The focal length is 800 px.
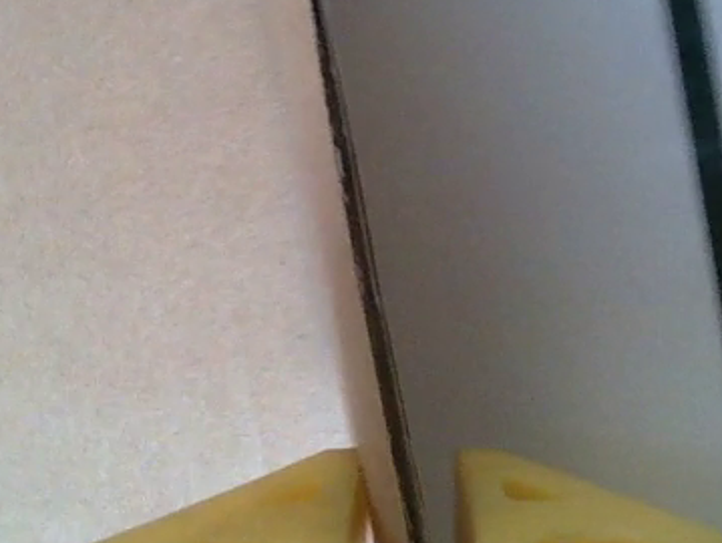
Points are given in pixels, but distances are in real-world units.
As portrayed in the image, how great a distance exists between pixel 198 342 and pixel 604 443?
6.7cm

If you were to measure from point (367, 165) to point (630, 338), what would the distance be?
0.134 ft

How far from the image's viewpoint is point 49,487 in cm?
16.5

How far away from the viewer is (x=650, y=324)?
0.09 meters

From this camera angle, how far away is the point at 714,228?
0.09 m

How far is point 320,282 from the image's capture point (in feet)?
0.38

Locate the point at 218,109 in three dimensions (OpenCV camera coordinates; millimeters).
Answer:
(-21, -24, 119)

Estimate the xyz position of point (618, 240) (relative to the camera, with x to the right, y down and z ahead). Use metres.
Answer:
(0.030, -0.004, 0.091)

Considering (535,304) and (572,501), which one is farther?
(535,304)

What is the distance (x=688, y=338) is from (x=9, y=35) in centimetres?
12.3

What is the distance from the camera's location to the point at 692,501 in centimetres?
9.5

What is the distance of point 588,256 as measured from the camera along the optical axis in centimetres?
9.4

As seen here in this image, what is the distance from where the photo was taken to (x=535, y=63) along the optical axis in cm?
9.1

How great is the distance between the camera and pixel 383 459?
3.81 inches

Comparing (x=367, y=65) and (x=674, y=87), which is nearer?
(x=674, y=87)

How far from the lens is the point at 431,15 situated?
0.10 m

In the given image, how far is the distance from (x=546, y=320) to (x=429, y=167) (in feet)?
0.08

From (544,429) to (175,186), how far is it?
6.7 cm

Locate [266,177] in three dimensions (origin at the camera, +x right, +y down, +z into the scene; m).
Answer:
(-0.014, -0.014, 0.117)

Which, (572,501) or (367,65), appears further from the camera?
(367,65)

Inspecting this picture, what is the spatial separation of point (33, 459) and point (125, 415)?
0.107 ft

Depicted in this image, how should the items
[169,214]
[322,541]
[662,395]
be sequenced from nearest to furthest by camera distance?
1. [322,541]
2. [662,395]
3. [169,214]

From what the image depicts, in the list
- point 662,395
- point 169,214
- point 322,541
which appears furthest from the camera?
point 169,214
